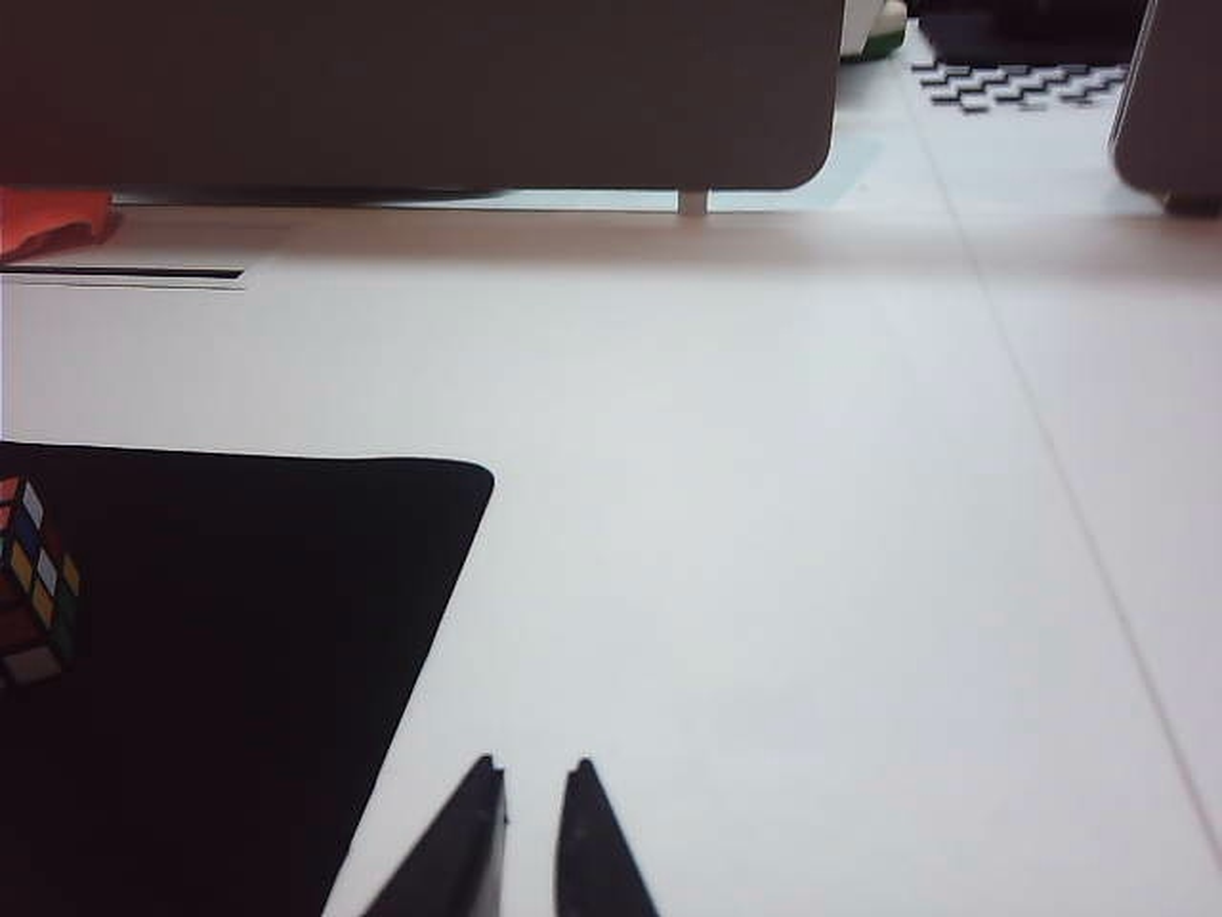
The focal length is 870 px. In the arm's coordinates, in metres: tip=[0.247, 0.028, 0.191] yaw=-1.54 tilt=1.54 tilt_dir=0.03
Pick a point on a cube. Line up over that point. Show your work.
Cube: at (33, 581)
Where the gripper would land: below the picture
Offset right in the picture ≈ -0.215 m
Offset up in the picture ≈ 0.178 m
Picture right, in the arm's axes = (cos(yaw), sin(yaw)) = (cos(-1.54), sin(-1.54)) = (0.031, -1.000)
Picture up, in the arm's axes = (-sin(yaw), cos(yaw)) = (1.000, 0.031)
Move = offset right × picture right + offset up × picture up = -0.215 × (0.031, -1.000) + 0.178 × (1.000, 0.031) = (0.171, 0.221) m
Target = tip + move = (0.247, 0.028) + (0.171, 0.221) = (0.418, 0.249) m
Length of the move = √(0.171² + 0.221²) = 0.279 m
Lined up to begin with (within 0.02 m)? 0.279 ≥ 0.02, so no
